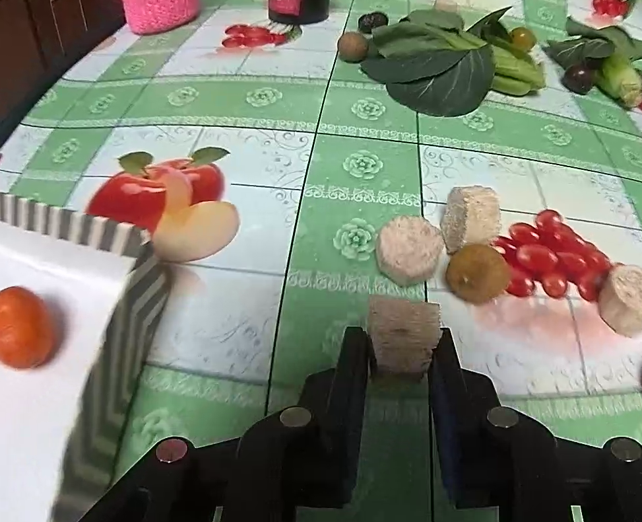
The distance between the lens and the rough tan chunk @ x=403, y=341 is 10.8 centimeters.
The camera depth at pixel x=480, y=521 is 11.0 centimeters.
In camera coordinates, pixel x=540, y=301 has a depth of 15.9 centimeters.
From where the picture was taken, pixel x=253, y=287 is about 16.6 centimeters away.
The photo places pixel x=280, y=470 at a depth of 6.8 centimeters.
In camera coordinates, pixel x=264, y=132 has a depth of 22.4 centimeters.
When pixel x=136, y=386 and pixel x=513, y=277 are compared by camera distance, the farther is pixel x=513, y=277.
